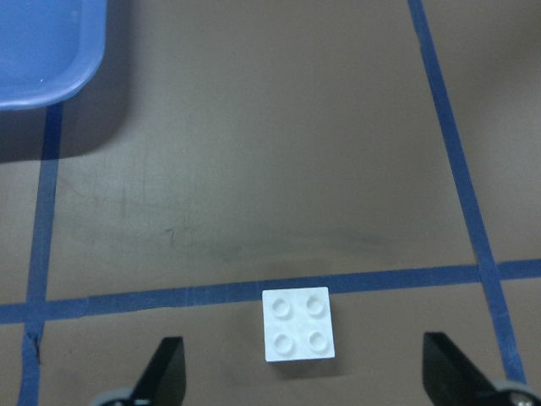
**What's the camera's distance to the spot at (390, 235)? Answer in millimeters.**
221 mm

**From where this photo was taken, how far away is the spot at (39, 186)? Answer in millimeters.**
223 mm

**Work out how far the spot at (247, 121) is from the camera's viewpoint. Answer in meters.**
0.241 m

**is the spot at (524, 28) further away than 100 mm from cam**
yes

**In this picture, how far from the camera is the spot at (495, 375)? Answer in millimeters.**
199 mm

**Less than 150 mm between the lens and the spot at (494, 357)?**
no

